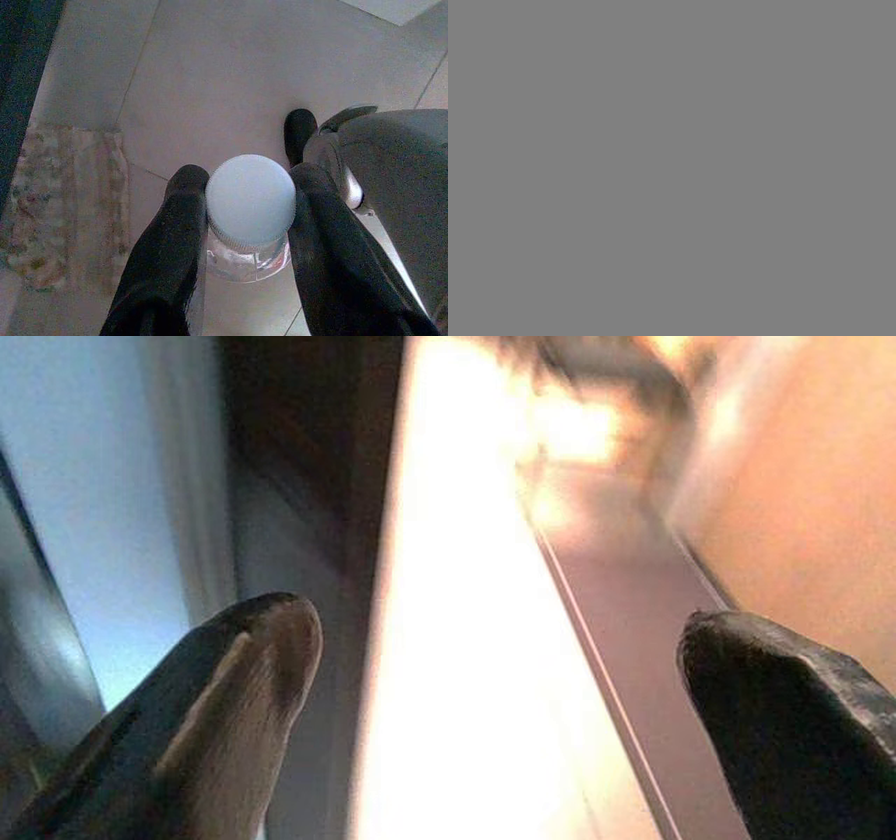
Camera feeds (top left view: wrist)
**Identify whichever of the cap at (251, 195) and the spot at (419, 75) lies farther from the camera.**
the spot at (419, 75)

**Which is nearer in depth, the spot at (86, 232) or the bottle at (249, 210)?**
the bottle at (249, 210)

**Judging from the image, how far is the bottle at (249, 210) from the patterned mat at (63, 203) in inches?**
26.3 inches

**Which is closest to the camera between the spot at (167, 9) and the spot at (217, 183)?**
the spot at (217, 183)

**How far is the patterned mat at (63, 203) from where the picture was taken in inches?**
25.0 inches

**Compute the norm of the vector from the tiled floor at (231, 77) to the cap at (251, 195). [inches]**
21.5 inches

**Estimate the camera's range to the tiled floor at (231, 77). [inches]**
23.4 inches

